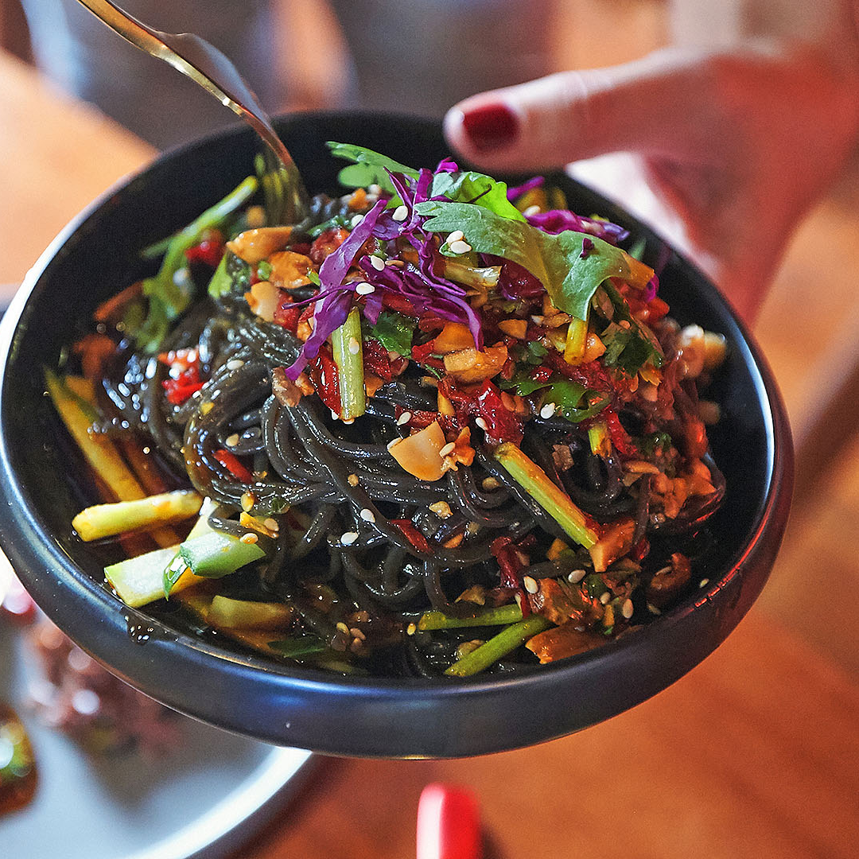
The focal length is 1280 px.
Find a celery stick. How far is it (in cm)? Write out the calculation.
Location: (137, 513)
Opposite edges: (73, 526), (202, 499)
Apparent size = √((202 - 73)² + (526 - 499)²) = 132 px
Real size ≈ 3.1 cm
Distance = focal length × real size / apparent size = 1280 × 3.1 / 132 = 30.1 cm
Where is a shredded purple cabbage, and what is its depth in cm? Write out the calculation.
Location: (389, 276)
Opposite edges: (285, 373), (457, 169)
Apparent size = √((457 - 285)² + (373 - 169)²) = 267 px
Real size ≈ 5.8 cm
Distance = focal length × real size / apparent size = 1280 × 5.8 / 267 = 27.8 cm
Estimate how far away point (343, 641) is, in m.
0.286
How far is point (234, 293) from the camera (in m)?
0.315
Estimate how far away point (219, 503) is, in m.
0.303
